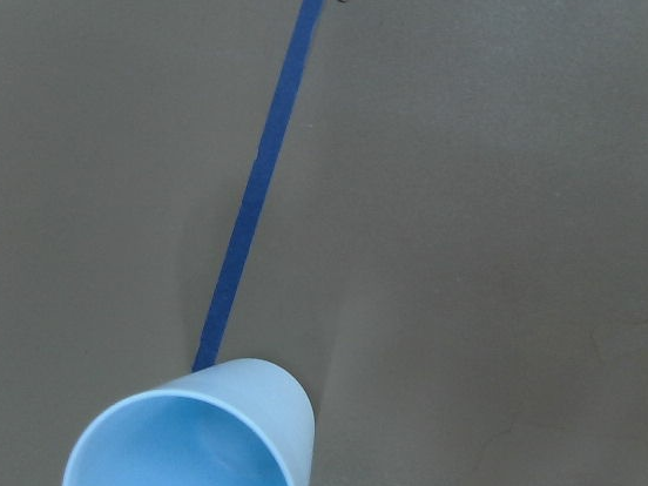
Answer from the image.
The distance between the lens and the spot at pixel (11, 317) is 26 centimeters.
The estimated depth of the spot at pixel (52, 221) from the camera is 26 centimeters.
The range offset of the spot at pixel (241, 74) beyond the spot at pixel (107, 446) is 6 centimeters.
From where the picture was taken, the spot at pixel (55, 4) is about 25 centimeters away.
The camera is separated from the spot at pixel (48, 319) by 26 centimeters.
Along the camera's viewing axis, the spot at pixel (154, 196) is 25 centimeters out.
